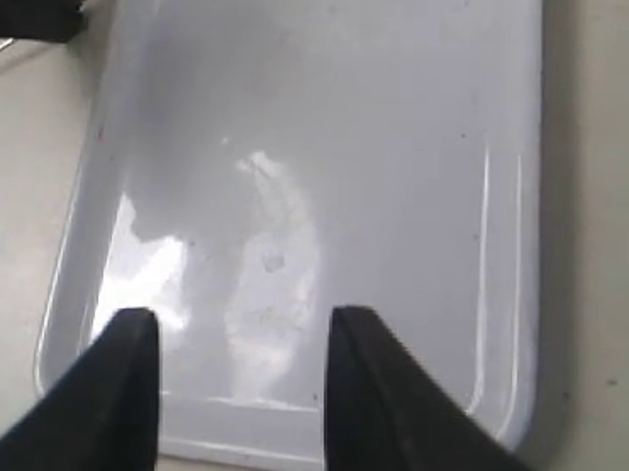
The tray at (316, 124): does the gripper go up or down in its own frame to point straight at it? Down.
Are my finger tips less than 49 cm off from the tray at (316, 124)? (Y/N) Y.
